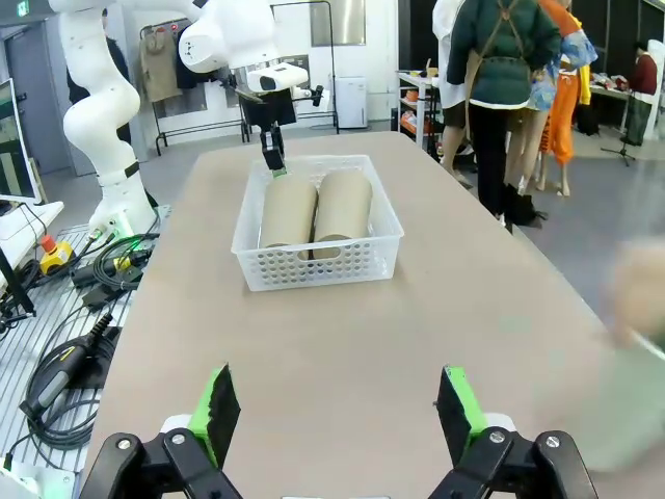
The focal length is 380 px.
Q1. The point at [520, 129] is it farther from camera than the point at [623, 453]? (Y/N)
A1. Y

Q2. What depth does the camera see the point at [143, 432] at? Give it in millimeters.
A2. The estimated depth of the point at [143, 432] from the camera is 319 millimeters.

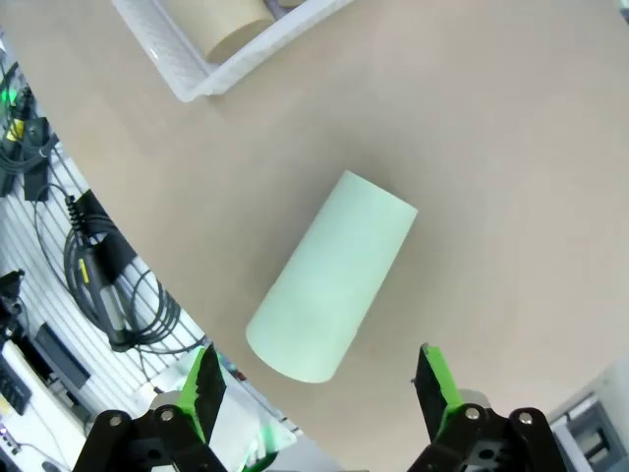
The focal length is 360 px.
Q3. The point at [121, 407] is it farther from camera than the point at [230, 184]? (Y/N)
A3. Y

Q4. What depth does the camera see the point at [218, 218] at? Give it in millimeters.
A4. The estimated depth of the point at [218, 218] from the camera is 328 millimeters.

